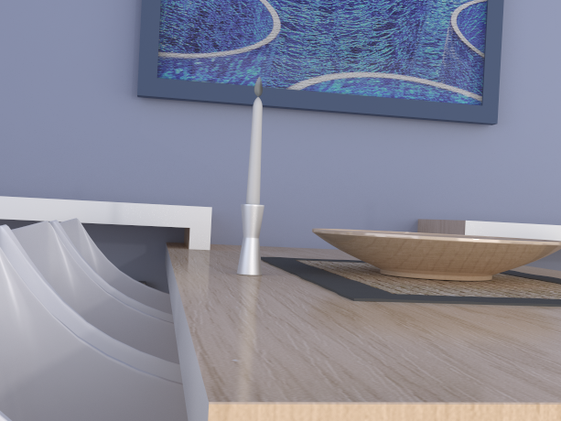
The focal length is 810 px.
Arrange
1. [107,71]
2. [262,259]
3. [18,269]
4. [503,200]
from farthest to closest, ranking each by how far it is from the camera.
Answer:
[503,200] → [107,71] → [262,259] → [18,269]

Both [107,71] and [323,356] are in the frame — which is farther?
[107,71]

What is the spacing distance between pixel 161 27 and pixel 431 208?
3.67 ft

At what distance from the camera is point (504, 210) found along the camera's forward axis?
2.94 metres

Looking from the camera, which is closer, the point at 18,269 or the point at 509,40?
the point at 18,269

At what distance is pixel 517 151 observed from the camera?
2948 millimetres

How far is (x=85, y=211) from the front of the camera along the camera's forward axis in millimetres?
2272

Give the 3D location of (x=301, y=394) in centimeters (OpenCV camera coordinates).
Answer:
(1, 11, 48)

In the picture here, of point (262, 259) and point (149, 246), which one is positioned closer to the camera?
point (262, 259)

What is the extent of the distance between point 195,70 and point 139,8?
0.28m

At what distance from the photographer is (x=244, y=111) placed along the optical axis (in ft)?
9.18

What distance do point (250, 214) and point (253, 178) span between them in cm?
6

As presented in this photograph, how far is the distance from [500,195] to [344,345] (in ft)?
7.87

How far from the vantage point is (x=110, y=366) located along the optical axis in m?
1.02

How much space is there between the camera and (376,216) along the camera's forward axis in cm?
287

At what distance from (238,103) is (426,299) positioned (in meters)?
1.77

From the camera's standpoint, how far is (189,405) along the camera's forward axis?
649 mm

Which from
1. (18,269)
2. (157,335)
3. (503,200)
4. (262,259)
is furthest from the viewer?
(503,200)

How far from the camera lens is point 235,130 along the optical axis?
279 cm

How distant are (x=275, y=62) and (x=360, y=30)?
318 millimetres

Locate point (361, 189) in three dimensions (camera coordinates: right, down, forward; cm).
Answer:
(29, -7, 286)

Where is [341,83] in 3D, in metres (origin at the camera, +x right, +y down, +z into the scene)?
(0.21, -0.43, 2.78)

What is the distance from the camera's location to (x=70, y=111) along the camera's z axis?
272 cm
